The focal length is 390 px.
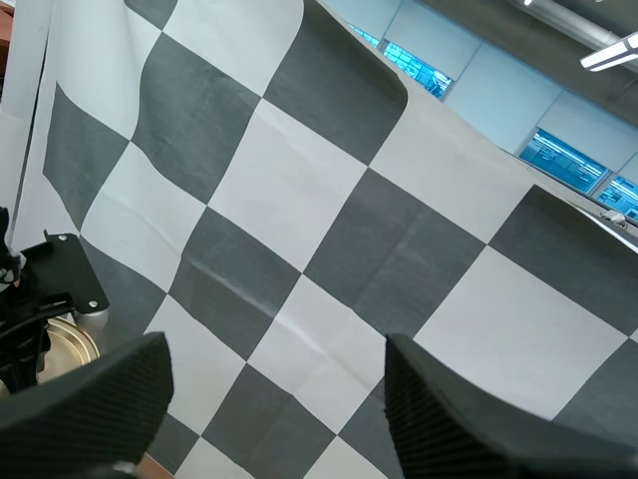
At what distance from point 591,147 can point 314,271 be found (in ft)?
17.76

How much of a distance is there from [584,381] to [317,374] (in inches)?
11.51

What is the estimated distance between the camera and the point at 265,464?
55.3 cm

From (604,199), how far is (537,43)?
6.703 feet

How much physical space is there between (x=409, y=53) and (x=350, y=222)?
17.321ft

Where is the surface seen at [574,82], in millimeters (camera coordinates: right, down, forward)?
(3006, -1914, 4539)

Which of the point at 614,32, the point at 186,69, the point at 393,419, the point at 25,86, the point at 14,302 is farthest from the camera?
the point at 614,32

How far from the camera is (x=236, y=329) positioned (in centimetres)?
53.2

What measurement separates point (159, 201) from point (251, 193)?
0.471ft

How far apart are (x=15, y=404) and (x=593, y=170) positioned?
576.7 cm

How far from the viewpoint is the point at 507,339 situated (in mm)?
397

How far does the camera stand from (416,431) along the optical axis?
87 mm

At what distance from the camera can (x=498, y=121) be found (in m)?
4.85

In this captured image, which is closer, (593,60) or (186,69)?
(186,69)

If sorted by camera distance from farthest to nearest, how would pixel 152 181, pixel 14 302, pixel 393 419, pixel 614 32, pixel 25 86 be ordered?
pixel 614 32 → pixel 25 86 → pixel 152 181 → pixel 14 302 → pixel 393 419

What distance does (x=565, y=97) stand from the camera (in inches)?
180.49

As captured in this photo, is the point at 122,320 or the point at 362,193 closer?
the point at 362,193

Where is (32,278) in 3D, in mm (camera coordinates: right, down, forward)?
(-270, 33, 357)

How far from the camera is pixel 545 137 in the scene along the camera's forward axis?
15.641 feet

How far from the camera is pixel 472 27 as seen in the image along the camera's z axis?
4.71 meters

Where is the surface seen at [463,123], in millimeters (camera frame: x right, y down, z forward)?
(139, -118, 377)

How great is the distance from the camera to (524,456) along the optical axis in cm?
5.5
